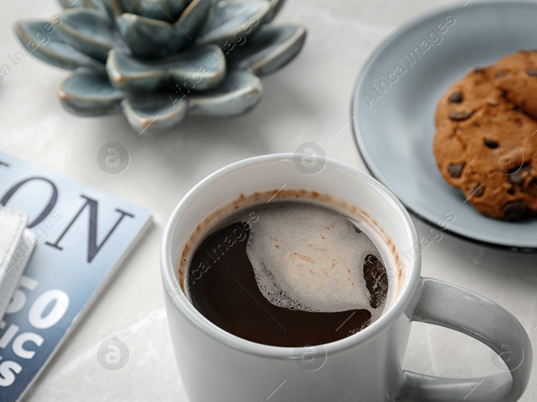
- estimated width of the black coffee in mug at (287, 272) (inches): 2.8
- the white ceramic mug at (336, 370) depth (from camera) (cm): 29.1
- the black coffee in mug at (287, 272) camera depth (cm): 32.9
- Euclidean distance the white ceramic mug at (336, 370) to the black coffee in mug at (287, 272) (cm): 4.9
